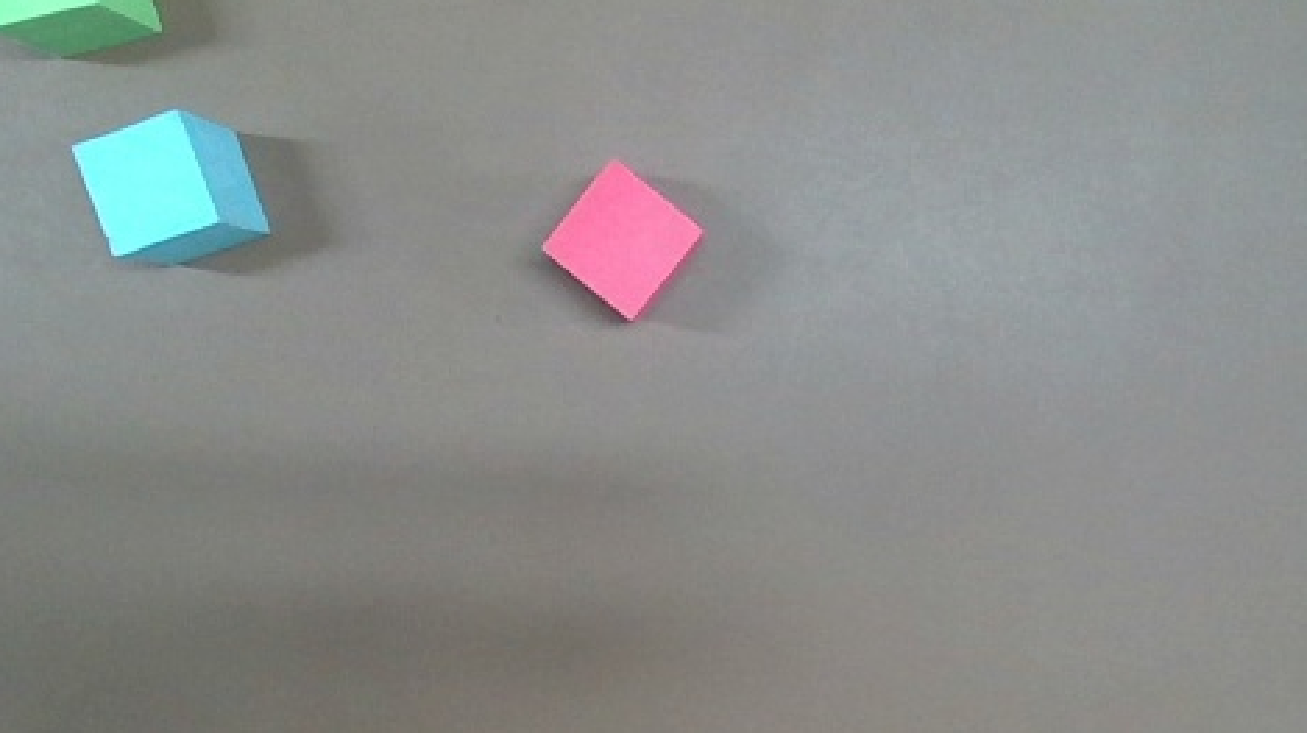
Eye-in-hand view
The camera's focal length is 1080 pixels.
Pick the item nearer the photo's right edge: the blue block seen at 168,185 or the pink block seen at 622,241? the pink block
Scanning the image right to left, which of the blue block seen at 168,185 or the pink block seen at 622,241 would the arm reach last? the blue block
